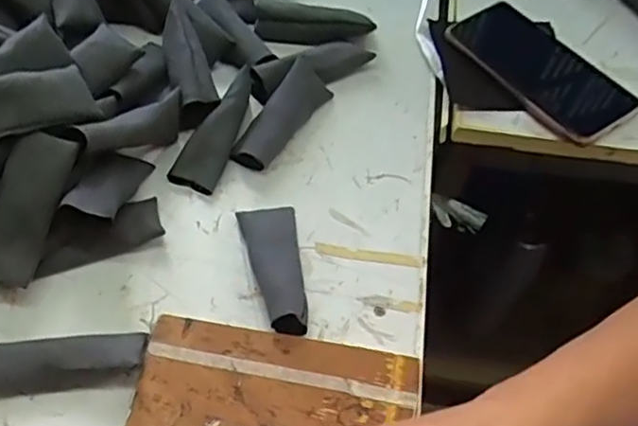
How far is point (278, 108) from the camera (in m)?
0.49
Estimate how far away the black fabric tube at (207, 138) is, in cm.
49.6
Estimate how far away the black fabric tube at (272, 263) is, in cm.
43.8
